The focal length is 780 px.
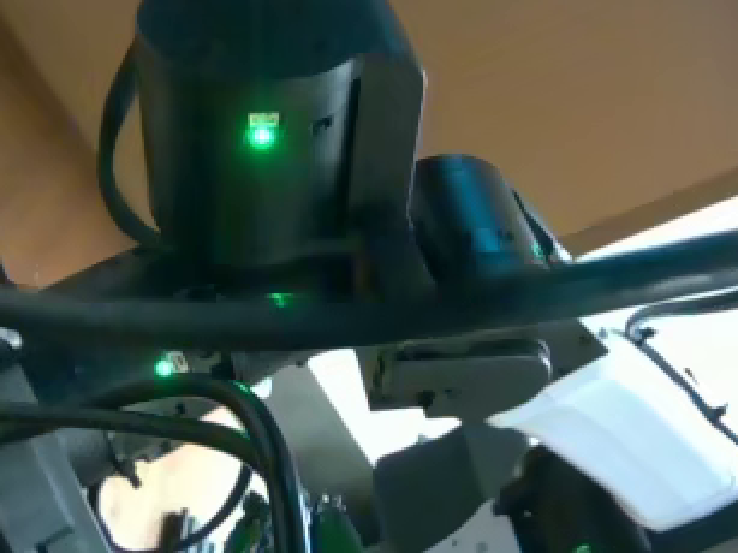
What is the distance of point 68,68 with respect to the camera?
86.9cm

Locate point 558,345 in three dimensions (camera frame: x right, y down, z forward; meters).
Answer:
(0.064, 0.023, 0.272)

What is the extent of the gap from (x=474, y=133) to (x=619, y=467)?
2.137 feet

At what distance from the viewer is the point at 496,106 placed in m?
0.942

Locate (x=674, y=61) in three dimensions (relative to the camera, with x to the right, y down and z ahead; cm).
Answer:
(35.2, -25.0, 93.2)

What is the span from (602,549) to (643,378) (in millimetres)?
145

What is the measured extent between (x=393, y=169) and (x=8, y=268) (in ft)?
1.841

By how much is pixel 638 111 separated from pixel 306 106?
34.10 inches

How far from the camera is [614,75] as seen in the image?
0.935 meters

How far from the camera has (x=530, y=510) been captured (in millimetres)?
461

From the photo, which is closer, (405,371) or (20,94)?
(405,371)

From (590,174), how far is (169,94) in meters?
0.885

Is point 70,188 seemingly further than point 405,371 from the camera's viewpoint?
Yes

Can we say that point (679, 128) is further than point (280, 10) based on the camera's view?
Yes

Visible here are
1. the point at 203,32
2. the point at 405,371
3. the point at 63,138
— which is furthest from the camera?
the point at 63,138

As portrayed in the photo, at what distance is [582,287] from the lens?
16.9 centimetres

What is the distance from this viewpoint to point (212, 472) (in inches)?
34.28

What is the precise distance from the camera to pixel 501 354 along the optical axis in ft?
0.776

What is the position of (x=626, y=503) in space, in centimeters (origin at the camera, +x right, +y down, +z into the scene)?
(12.3, 10.9, 38.4)

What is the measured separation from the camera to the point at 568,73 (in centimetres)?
93.1

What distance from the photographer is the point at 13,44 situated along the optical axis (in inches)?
32.93

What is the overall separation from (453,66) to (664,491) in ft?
2.102

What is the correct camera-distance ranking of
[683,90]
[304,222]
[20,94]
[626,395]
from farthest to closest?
1. [683,90]
2. [20,94]
3. [626,395]
4. [304,222]
